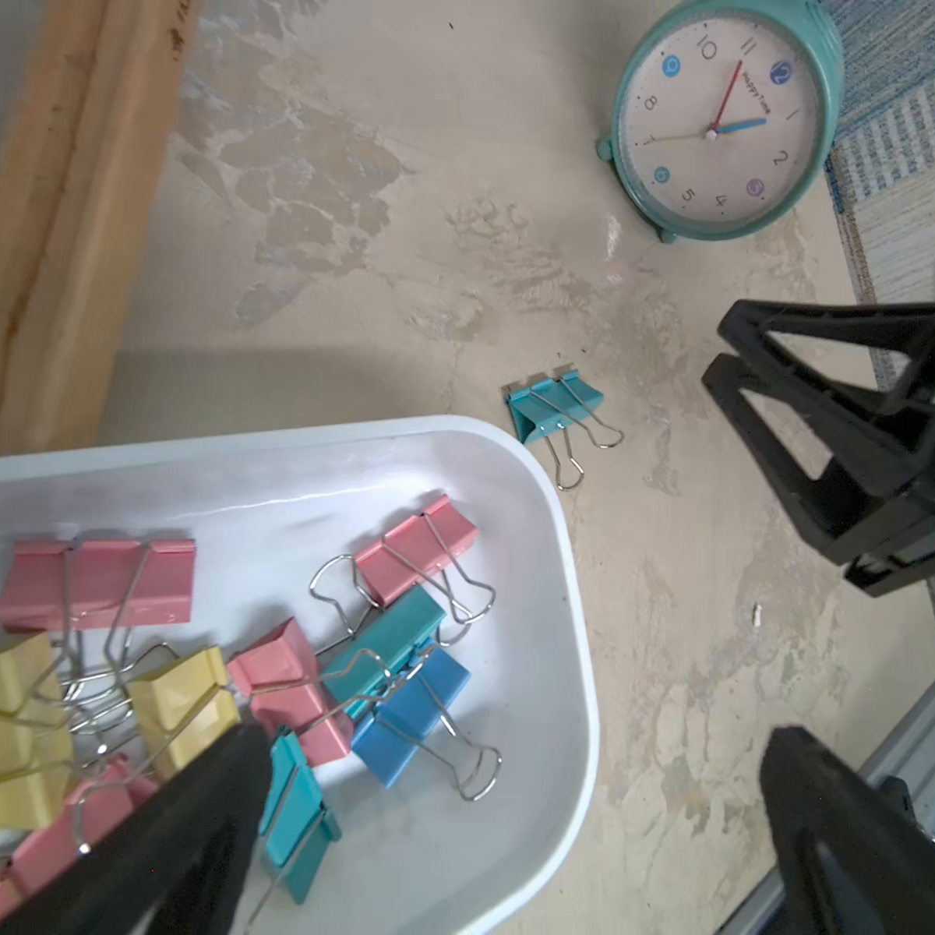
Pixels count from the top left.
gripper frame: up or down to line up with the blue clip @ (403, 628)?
The gripper should go down.
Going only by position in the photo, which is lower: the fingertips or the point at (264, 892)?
In the photo, the point at (264, 892) appears lower than the fingertips.
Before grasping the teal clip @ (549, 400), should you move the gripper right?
yes
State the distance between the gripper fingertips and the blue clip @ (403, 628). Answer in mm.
I'd put it at 128 mm.
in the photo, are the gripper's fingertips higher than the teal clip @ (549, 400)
No.
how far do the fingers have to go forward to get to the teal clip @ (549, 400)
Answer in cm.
That'd be 21 cm.
